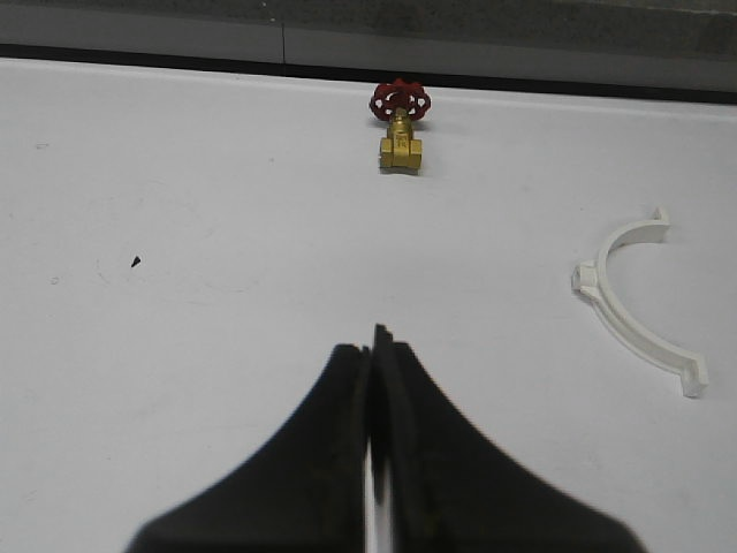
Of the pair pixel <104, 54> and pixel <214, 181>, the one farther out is pixel <104, 54>.
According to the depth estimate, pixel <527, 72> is 54.3 centimeters from the camera.
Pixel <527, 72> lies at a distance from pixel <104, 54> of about 40.1 centimeters.
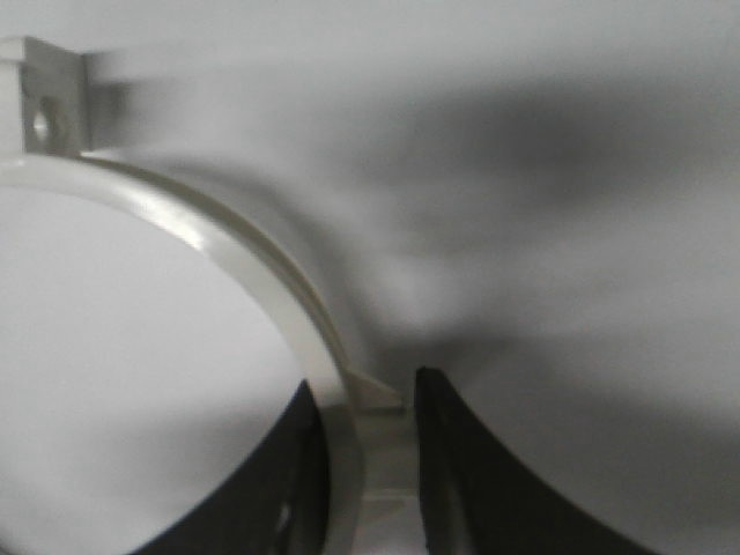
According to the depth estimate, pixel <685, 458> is 12.9 centimeters from the camera.
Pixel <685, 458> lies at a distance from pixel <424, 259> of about 7.3 centimeters.
